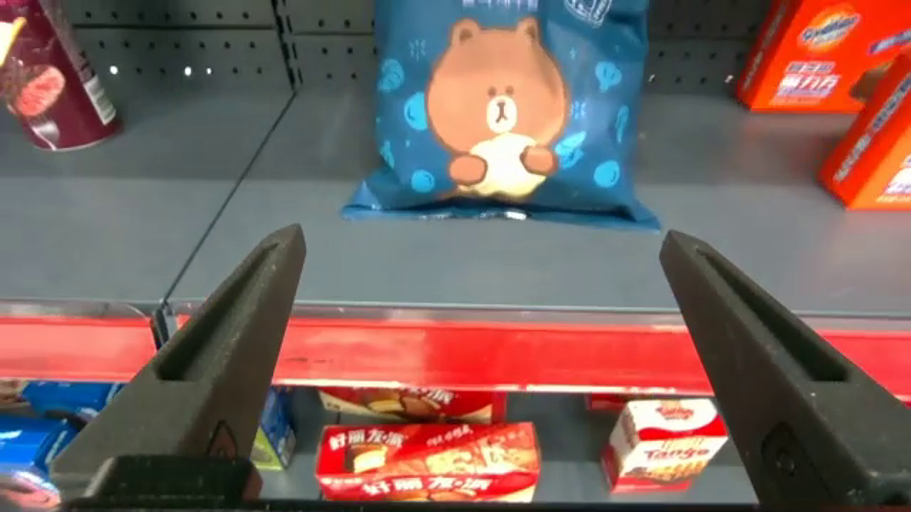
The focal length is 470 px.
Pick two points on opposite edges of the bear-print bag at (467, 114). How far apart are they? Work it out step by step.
Physical size ≈ 16.7 cm
Edges: (376, 114), (635, 114)
Apparent size = 635 − 376 = 259 px
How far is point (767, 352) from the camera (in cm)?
8.1
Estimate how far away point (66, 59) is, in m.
0.359
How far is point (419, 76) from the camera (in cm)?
27.2
